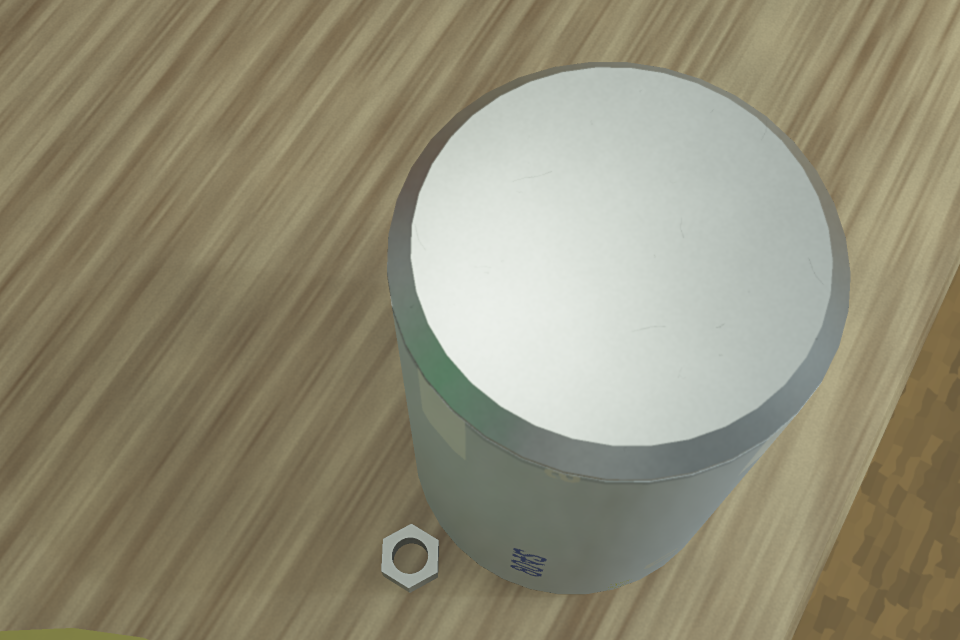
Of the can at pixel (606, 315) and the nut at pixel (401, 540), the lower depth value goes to the can.
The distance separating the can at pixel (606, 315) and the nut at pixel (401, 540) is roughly 4.4 inches.
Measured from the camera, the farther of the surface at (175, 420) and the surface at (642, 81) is the surface at (175, 420).
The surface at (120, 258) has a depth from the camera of 11.8 inches.
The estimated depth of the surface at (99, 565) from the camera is 10.6 inches.
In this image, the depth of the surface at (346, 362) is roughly 11.4 inches.
